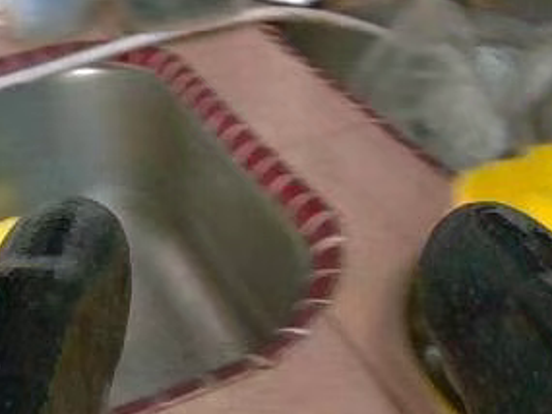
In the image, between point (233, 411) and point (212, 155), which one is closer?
point (233, 411)

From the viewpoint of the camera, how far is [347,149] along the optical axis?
17.05 inches

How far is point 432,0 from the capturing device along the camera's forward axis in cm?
62.5

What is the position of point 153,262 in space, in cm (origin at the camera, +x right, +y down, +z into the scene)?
(-9.3, 4.1, 58.0)

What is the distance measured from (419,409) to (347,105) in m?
0.234

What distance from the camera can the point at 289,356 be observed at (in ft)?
1.015

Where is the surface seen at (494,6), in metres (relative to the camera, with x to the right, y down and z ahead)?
(0.194, -0.179, 0.702)

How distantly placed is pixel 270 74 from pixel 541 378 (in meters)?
0.451

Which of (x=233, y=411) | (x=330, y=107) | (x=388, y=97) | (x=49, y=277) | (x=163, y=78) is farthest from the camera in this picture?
(x=388, y=97)

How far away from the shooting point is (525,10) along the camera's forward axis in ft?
2.361

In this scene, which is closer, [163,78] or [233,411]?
[233,411]

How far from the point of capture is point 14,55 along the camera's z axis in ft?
1.815

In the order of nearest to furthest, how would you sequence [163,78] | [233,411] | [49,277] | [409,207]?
[49,277] < [233,411] < [409,207] < [163,78]

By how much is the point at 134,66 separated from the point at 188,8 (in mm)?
56

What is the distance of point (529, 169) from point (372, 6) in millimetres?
360

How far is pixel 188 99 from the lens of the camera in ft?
1.637

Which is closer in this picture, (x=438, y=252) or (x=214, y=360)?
(x=438, y=252)

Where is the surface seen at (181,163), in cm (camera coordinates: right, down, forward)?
(-6.6, -3.0, 52.7)

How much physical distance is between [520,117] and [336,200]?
13.38 inches

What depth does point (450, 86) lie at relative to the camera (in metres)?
0.657

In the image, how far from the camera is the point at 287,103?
1.575 feet

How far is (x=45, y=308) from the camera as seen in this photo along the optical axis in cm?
7.1

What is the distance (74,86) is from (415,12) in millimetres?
268
